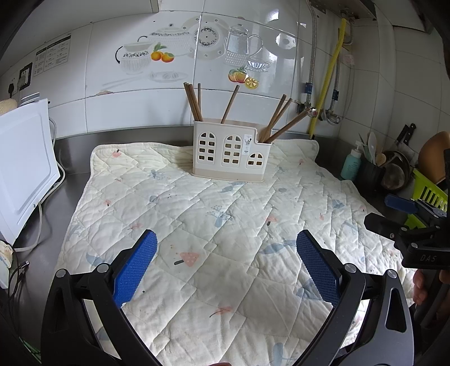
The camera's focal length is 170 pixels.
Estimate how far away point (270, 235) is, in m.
0.288
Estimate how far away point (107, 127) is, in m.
0.399
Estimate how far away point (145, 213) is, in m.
0.297
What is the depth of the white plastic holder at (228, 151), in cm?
42.4
